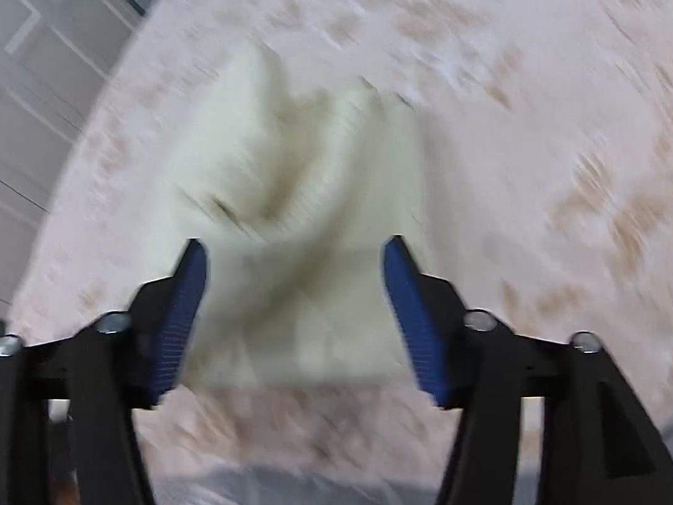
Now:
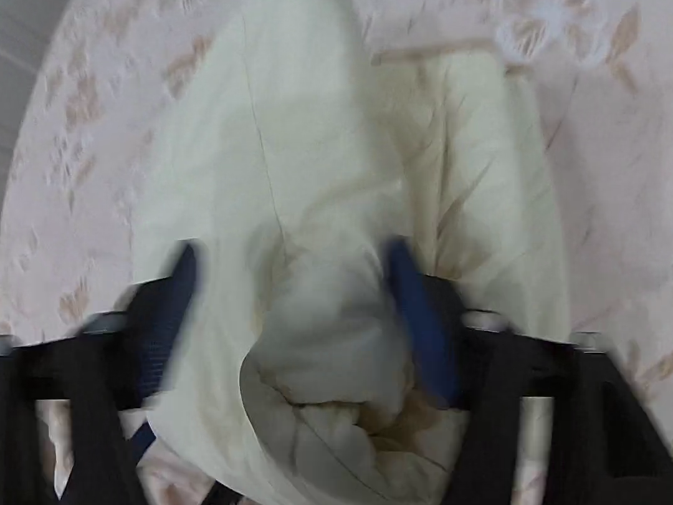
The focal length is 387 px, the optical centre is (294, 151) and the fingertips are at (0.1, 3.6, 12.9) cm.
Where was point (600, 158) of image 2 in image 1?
[476, 159]
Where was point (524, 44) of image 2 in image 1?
[425, 90]
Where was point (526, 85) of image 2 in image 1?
[410, 111]
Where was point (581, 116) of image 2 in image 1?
[462, 133]
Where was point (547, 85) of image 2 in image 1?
[436, 115]
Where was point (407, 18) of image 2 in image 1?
[339, 81]
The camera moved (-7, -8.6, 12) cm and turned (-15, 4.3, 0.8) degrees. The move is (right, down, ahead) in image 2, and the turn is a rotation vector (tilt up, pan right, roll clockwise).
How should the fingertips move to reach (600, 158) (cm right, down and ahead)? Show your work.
In image 1: (476, 159)
Lens distortion: too large to triangulate
Depth by eye ≈ 20.2 cm
Right of the camera ≈ 20.8 cm
Down from the camera ≈ 0.4 cm
Offset = (right, down, depth) − fingertips = (20.8, 0.4, 20.2) − (0.1, 3.6, 12.9) = (20.7, -3.2, 7.3) cm
Between the fingers? no
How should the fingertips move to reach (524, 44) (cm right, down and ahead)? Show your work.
In image 1: (425, 90)
Lens distortion: too large to triangulate
Depth by eye ≈ 25.6 cm
Right of the camera ≈ 18.0 cm
Down from the camera ≈ -8.4 cm
Offset = (right, down, depth) − fingertips = (18.0, -8.4, 25.6) − (0.1, 3.6, 12.9) = (17.9, -12.0, 12.7) cm
Between the fingers? no
